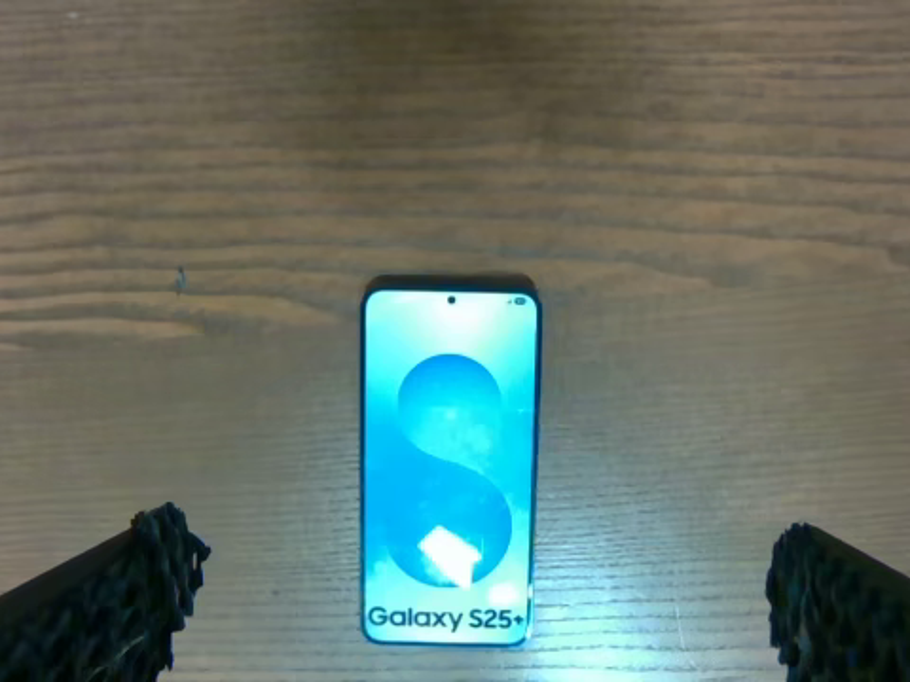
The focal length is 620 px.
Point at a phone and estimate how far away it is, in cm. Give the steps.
Pixel: (450, 328)
Opposite edges: (445, 642), (452, 276)
Apparent size = √((452 − 445)² + (642 − 276)²) = 366 px
Actual size ≈ 16.0 cm
Depth = focal length × actual size / apparent size = 620 × 16.0 / 366 = 27.1 cm
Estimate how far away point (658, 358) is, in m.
0.27
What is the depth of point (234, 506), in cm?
27.0
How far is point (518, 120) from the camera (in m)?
0.26
